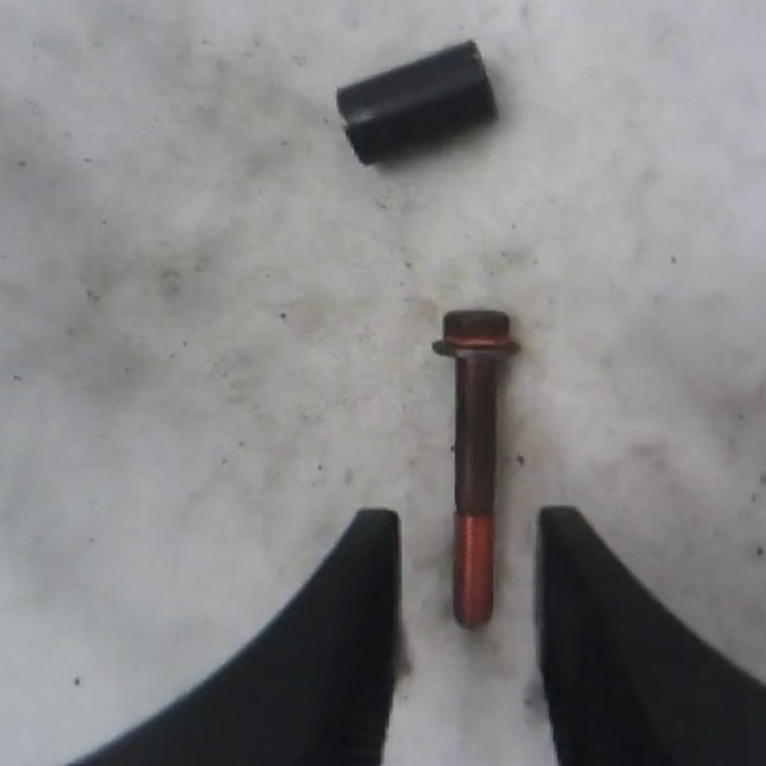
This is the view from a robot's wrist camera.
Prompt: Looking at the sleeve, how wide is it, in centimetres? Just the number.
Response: 1.8

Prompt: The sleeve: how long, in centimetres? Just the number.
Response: 3.4

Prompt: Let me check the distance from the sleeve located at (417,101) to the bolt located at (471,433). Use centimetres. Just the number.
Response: 7.5

